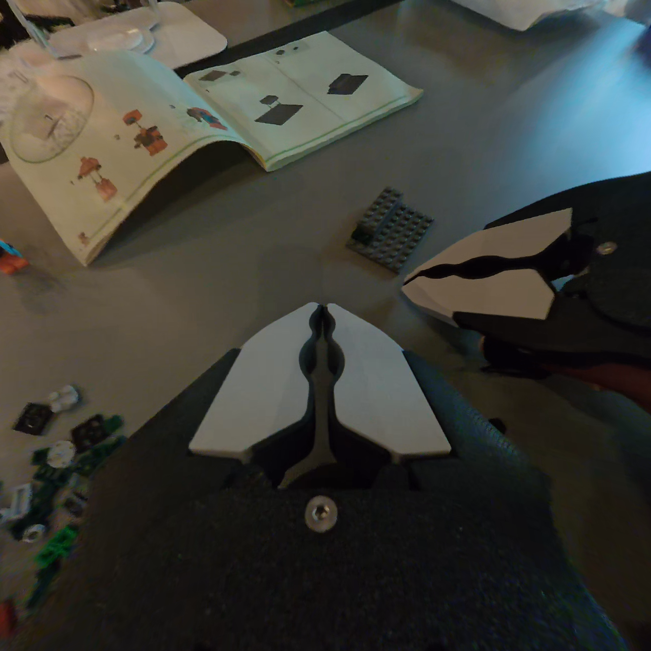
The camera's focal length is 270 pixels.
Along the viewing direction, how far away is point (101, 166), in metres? 0.210 meters
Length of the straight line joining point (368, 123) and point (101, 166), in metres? 0.244 meters
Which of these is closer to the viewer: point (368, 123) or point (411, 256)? Point (411, 256)
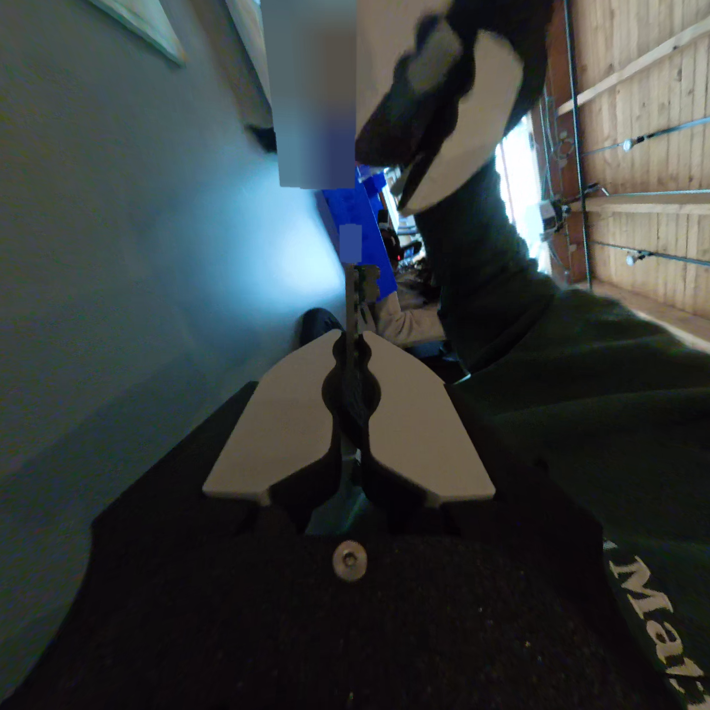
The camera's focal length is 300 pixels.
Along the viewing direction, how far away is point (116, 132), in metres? 0.159 meters
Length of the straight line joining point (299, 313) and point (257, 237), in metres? 0.081 meters
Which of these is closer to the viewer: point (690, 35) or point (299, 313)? Point (299, 313)
